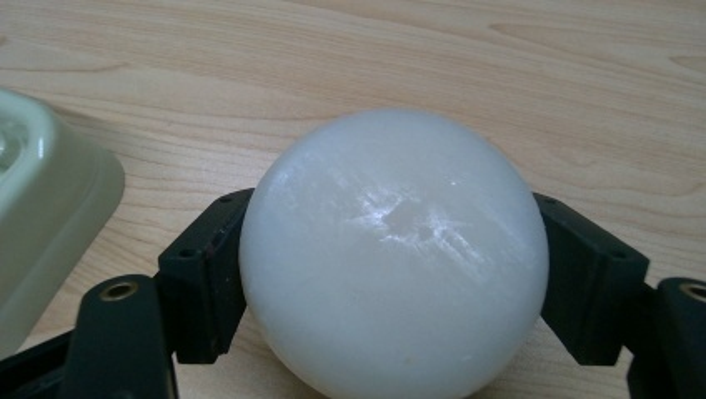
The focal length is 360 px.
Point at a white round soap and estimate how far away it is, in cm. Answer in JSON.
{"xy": [395, 258], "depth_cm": 6.6}
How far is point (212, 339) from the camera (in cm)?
6.9
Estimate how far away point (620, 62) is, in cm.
15.5
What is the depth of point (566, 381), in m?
0.104
